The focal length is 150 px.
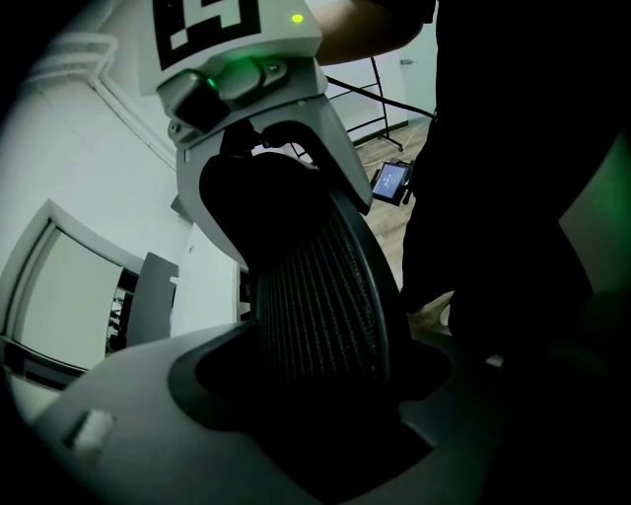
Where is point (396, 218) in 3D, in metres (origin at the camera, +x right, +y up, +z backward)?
(0.744, 0.286, -1.243)

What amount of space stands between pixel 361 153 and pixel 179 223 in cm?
227.4

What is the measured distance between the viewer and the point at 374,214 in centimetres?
135.0

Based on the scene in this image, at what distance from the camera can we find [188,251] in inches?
35.57

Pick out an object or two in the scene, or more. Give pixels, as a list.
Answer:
- dark office chair (315, 295)

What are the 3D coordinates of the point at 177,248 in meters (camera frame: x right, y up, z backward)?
(-1.101, 0.013, -0.942)

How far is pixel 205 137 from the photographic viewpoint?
8.6 centimetres

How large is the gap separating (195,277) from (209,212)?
2.843 feet

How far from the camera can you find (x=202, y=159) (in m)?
0.094

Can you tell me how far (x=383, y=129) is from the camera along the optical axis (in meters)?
1.690

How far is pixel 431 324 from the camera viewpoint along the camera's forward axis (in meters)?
0.833

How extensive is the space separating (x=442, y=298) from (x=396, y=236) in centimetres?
61.1

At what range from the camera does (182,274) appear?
0.797 metres

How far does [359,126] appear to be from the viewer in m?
1.582

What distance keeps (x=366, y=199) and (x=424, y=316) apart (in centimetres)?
118.8
